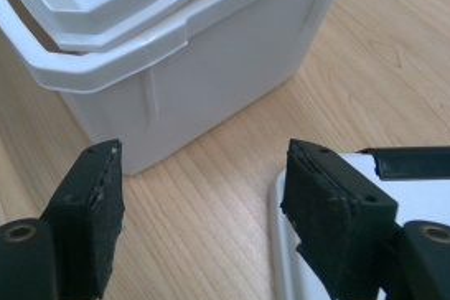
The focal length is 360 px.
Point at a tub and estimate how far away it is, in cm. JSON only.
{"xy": [155, 48], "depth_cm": 12.6}
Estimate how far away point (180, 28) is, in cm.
12.6
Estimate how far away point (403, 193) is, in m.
0.197
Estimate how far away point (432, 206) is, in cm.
19.3
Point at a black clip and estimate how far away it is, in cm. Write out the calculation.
Position in the image: (439, 162)
Opposite edges: (431, 147), (432, 179)
Span in the image = sqrt((432 - 431)^2 + (179 - 147)^2) = 32 px
Physical span: about 1.9 cm
Depth = focal length * physical span / span in the image = 360 * 1.9 / 32 = 21.4 cm
